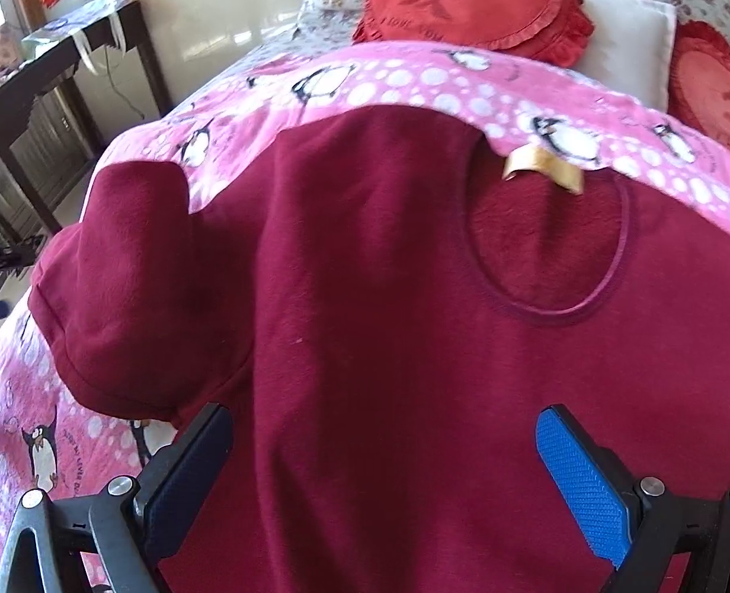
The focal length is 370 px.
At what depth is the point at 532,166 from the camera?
0.568 ft

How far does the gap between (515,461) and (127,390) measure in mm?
179

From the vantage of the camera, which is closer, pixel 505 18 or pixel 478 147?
pixel 478 147

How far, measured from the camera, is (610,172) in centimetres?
17.1

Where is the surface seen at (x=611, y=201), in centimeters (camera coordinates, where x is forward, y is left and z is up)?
(16.2, -13.3, 5.3)

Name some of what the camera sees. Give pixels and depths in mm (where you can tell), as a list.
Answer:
- pink penguin blanket (435, 80): 232 mm
- dark wooden table (50, 85)
- white pillow (624, 38): 386 mm

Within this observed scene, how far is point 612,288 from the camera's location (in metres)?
0.145

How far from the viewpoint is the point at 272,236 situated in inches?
6.71

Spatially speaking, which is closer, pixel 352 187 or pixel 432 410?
pixel 432 410

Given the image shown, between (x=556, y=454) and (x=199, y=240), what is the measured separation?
195 mm

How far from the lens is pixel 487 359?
0.146m

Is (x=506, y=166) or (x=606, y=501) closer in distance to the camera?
(x=606, y=501)

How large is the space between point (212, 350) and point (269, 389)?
0.147 feet

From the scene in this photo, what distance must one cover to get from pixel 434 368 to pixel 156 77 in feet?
5.873

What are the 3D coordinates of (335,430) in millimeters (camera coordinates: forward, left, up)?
(137, 12, -53)

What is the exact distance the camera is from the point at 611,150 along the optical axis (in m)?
0.197

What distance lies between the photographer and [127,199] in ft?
0.531

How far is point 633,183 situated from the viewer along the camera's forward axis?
163 millimetres
